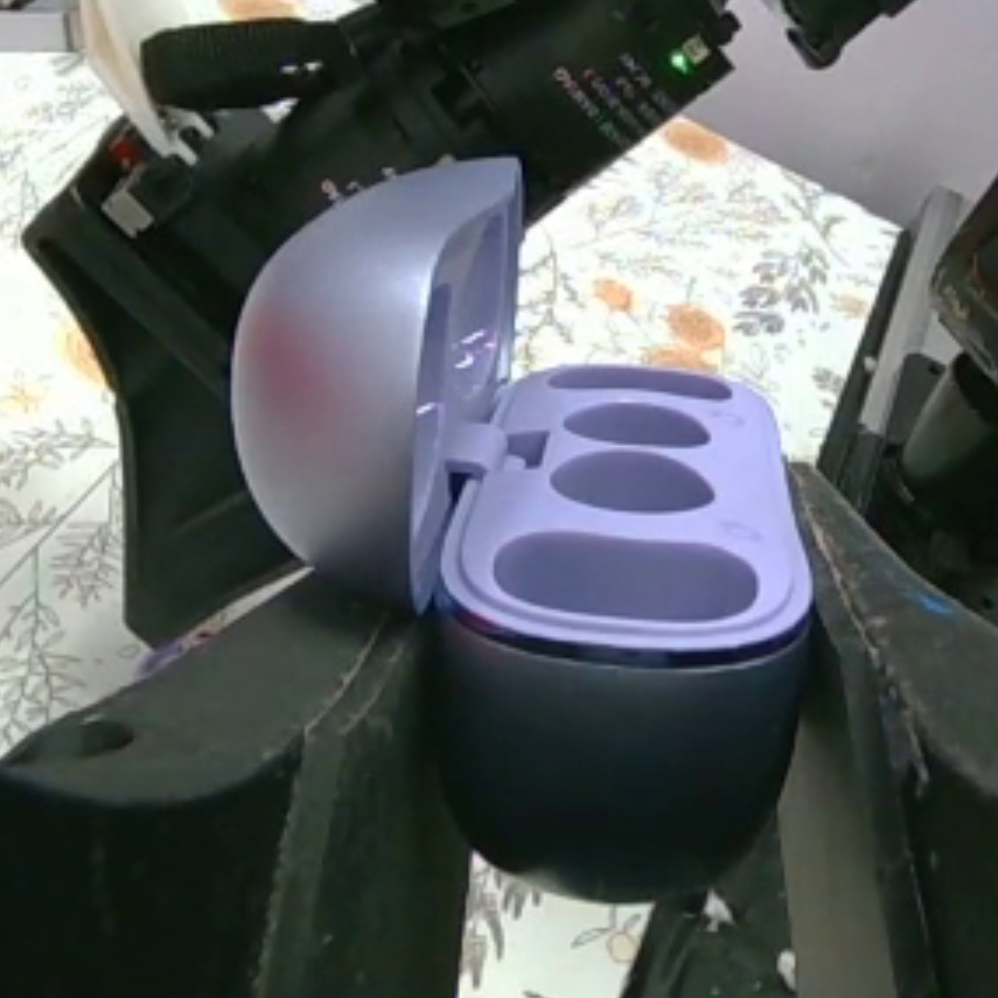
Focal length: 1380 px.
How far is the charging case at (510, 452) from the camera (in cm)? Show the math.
Actual span ≈ 5.5 cm
Edges: (351, 200), (755, 839)
Span in the image = sqrt((755 - 351)^2 + (839 - 200)^2) = 756 px
Distance from the camera = focal length * actual span / span in the image = 1380 * 5.5 / 756 = 10.0 cm
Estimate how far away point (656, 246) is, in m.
0.651
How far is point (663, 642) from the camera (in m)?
0.088
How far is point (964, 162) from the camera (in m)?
0.792
